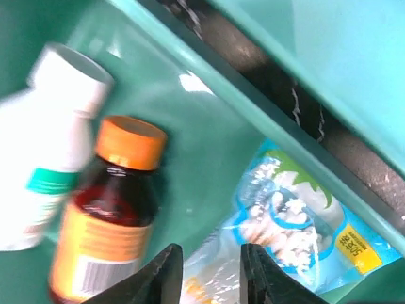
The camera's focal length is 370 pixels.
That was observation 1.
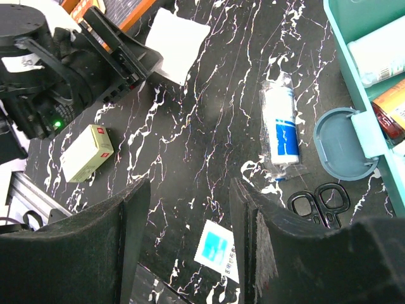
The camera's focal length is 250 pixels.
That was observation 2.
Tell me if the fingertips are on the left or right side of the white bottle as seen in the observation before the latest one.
right
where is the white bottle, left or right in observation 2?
right
